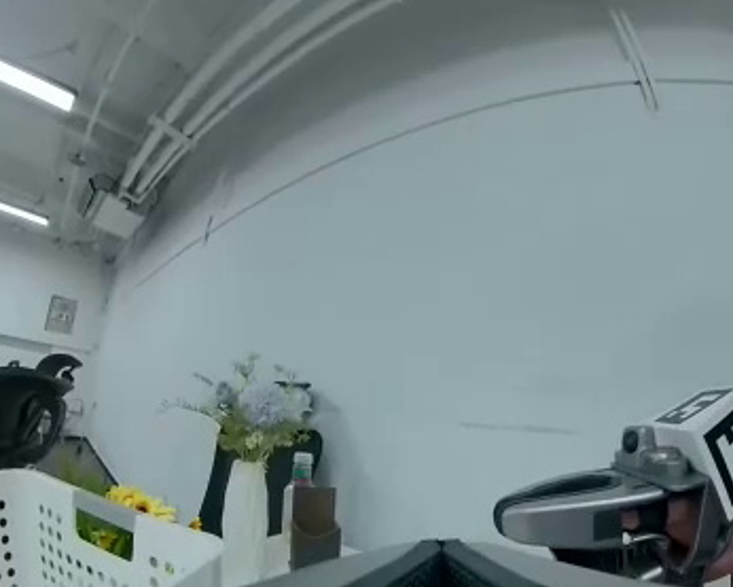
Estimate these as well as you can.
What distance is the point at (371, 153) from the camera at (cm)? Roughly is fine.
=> 142 cm
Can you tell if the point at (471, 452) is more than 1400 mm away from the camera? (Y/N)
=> N
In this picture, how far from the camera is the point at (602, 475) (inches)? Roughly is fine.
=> 7 in
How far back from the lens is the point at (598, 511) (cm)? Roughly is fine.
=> 12 cm
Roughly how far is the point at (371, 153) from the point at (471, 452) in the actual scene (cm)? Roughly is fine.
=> 125 cm
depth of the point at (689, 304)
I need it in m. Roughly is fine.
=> 0.51 m
